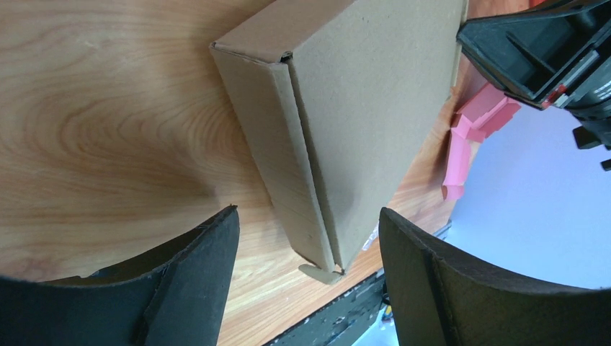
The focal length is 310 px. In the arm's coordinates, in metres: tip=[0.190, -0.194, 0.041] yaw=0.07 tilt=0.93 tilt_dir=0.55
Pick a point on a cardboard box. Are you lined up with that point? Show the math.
Cardboard box: at (338, 66)
Going straight down, the gripper lands at: (308, 212)
Offset right in the image ≈ 0.007 m
Offset up in the image ≈ 0.067 m
Image right, in the arm's axes = (cos(yaw), sin(yaw)) = (cos(0.07), sin(0.07)) = (0.998, 0.070)
Image up, in the arm's axes = (-sin(yaw), cos(yaw)) = (-0.070, 0.998)
Move = offset right * image right + offset up * image up = 0.007 * (0.998, 0.070) + 0.067 * (-0.070, 0.998) = (0.002, 0.067) m
Goal = tip + move = (0.190, -0.194) + (0.002, 0.067) = (0.192, -0.127) m
Length of the move = sqrt(0.002^2 + 0.067^2) = 0.067 m
Lined up (within 0.02 m)? 0.067 >= 0.02, so no
